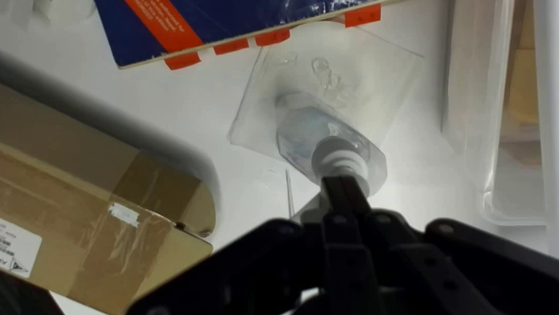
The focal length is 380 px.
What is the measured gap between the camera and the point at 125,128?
0.327m

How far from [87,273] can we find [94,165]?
0.096m

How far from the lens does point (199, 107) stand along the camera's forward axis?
1.062ft

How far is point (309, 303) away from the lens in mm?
93

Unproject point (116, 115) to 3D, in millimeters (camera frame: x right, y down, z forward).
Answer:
(-140, -36, 323)

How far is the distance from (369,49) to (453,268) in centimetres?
24.8

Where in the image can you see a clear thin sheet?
(369,69)

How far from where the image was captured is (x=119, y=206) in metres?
0.282

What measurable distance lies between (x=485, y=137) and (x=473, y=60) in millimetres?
64

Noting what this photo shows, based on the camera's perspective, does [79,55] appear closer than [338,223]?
No

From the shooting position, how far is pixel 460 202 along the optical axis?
362mm

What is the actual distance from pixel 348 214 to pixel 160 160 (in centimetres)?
20.9

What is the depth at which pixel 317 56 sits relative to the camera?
1.032ft

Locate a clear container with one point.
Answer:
[496, 100]

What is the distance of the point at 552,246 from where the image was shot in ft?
0.770

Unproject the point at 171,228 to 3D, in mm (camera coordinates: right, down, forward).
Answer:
(-82, 54, 290)

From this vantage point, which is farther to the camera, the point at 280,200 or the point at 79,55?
the point at 280,200

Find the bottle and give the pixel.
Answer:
(300, 132)

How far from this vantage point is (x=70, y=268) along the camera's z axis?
30.9 cm
